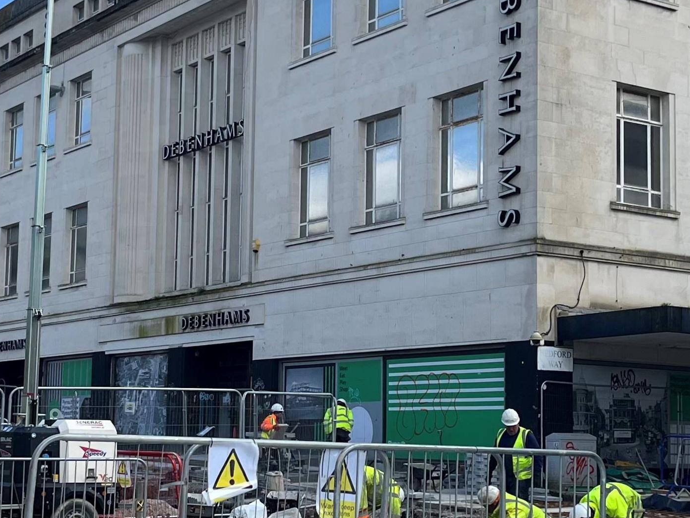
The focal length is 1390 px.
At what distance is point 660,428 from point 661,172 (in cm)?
498

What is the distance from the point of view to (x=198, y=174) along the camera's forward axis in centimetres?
3670

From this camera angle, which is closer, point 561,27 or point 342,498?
point 342,498

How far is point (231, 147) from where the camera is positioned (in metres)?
35.5

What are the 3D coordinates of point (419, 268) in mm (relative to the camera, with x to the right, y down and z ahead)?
(1456, 178, 27117)

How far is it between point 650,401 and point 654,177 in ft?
14.4

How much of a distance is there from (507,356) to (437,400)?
1.99 metres

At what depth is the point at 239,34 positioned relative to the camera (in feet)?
117

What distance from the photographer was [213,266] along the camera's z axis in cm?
3552

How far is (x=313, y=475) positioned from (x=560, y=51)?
17.6m

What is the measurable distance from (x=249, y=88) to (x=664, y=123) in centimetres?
1096

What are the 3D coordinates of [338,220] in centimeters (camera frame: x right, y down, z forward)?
(-15, -82, 2955)

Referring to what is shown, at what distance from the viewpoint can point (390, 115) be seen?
28805 millimetres

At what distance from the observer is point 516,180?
83.0 feet

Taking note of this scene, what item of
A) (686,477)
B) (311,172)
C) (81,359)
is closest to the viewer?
(686,477)

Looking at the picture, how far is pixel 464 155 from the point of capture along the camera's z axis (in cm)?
2695

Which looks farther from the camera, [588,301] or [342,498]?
[588,301]

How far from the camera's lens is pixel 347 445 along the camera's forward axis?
8.59 m

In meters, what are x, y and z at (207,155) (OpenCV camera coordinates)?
(-3.63, -2.73, 36.52)

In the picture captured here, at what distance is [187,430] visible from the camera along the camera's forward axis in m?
24.7

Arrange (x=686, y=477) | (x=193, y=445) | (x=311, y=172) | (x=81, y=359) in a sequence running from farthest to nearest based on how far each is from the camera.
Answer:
(x=81, y=359) > (x=311, y=172) > (x=686, y=477) > (x=193, y=445)

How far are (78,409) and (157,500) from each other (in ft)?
61.6
